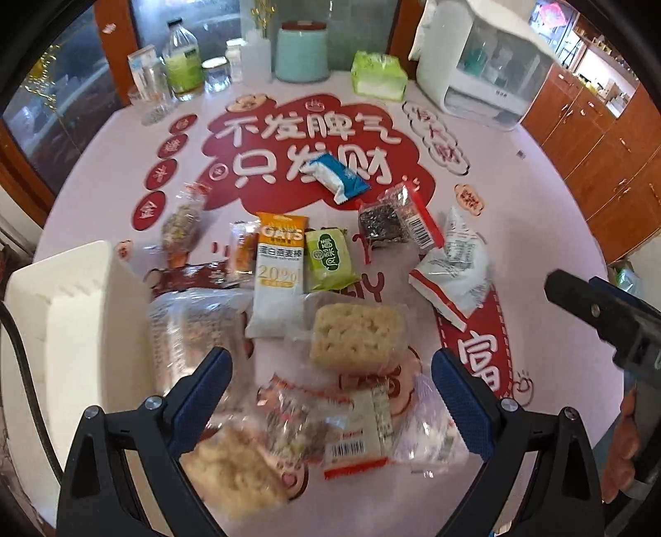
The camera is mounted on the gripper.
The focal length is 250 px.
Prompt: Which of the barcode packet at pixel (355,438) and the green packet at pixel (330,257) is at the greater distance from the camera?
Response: The green packet

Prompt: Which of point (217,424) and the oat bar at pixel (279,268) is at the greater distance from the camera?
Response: The oat bar at pixel (279,268)

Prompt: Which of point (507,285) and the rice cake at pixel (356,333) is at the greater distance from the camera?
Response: Point (507,285)

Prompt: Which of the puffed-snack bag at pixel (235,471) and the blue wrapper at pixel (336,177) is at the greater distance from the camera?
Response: The blue wrapper

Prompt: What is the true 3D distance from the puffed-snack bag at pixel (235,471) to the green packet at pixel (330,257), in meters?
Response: Roughly 0.209 m

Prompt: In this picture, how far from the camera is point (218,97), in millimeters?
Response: Roughly 371 mm

